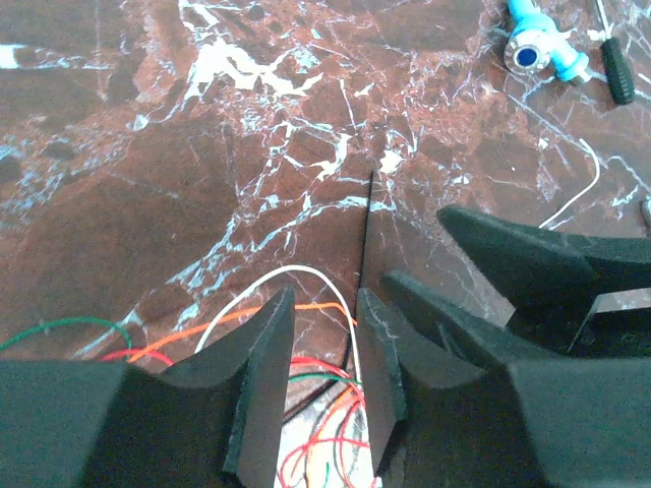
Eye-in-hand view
camera depth of the spot at pixel (625, 249) (cm): 18.4
the spot at pixel (84, 113) distance from viewpoint (cm): 21.4
distance camera to the spot at pixel (518, 273) (cm): 22.0
far object the spot at pixel (358, 37) vs the spot at pixel (86, 192): spot at pixel (358, 37)
range the spot at pixel (518, 273) to the spot at pixel (575, 250) (cm): 3.5
